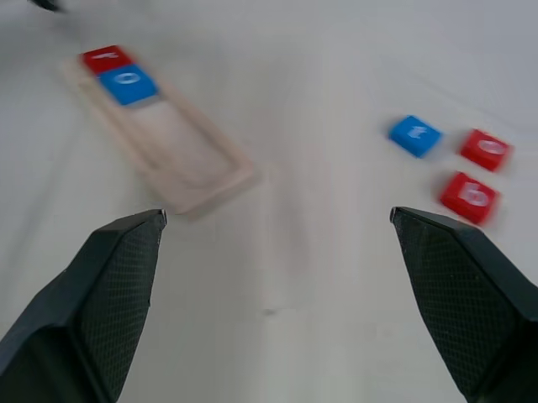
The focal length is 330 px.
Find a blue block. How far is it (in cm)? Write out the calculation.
Location: (412, 133)
Endpoints: (398, 123), (432, 147)
Size in pixels = sqrt((432 - 398)**2 + (147 - 123)**2) = 42 px
Real size ~ 3.3 cm
Depth = focal length * real size / size in pixels = 330 * 3.3 / 42 = 25.9 cm
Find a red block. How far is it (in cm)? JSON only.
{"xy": [466, 196], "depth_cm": 23.3}
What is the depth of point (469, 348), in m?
0.067
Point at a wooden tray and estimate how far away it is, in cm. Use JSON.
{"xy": [186, 159], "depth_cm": 23.5}
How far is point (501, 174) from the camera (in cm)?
25.3
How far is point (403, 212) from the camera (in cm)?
9.8
